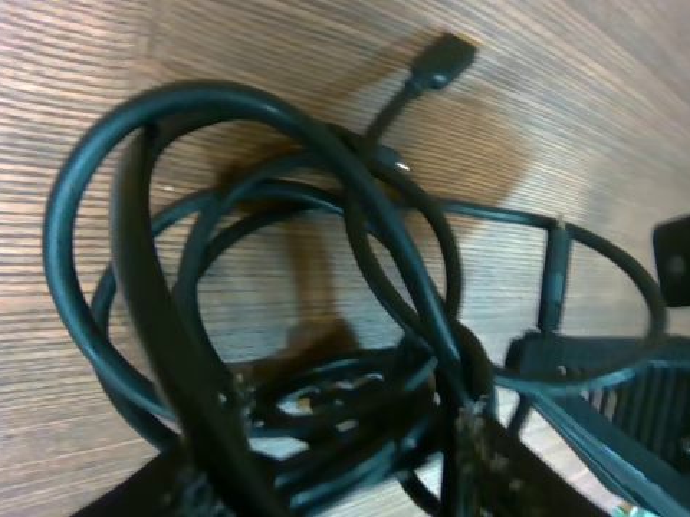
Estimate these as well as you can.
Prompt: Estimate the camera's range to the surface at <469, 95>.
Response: about 19.0 centimetres

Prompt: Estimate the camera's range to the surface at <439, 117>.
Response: about 18.6 centimetres

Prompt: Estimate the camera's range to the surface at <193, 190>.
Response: about 14.4 centimetres

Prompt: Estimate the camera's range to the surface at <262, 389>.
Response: about 18.8 centimetres

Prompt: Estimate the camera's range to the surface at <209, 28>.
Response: about 12.8 centimetres

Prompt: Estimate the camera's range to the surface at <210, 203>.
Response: about 14.3 centimetres

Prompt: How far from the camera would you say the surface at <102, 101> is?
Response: about 12.2 centimetres

